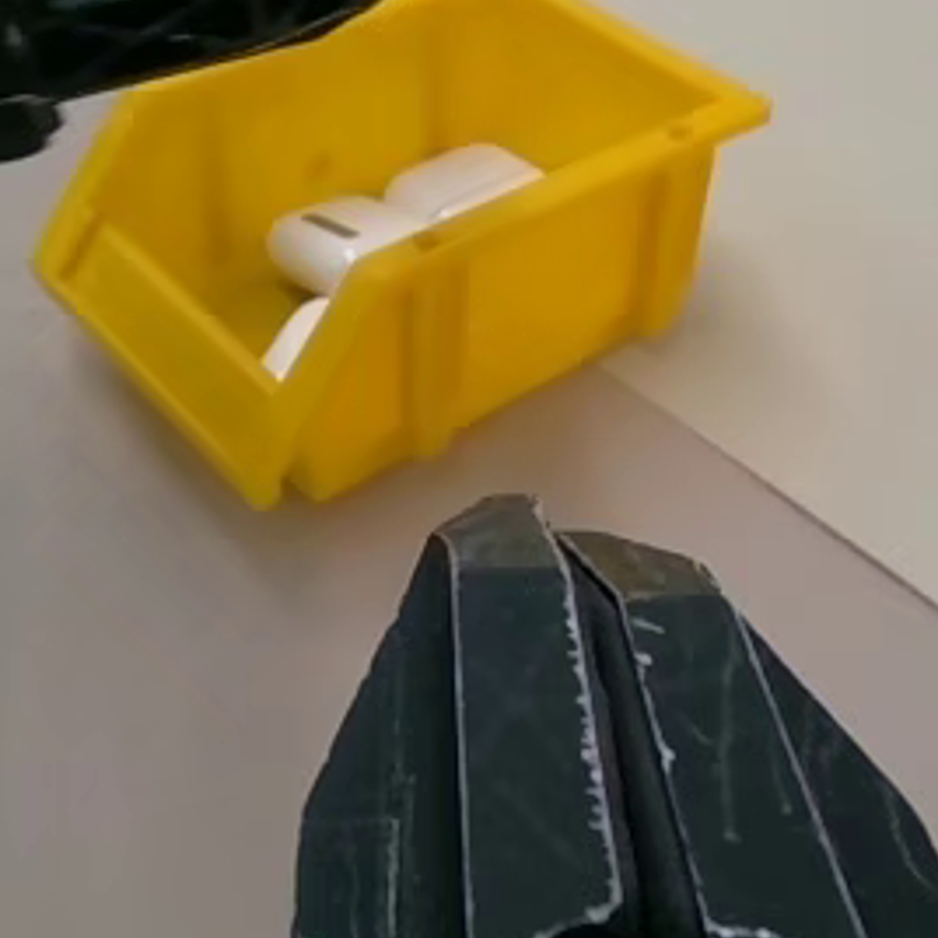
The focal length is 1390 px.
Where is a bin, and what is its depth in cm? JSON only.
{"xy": [400, 264], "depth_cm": 30.7}
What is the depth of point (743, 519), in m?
0.375
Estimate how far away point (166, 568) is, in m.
0.349
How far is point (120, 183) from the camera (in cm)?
35.3
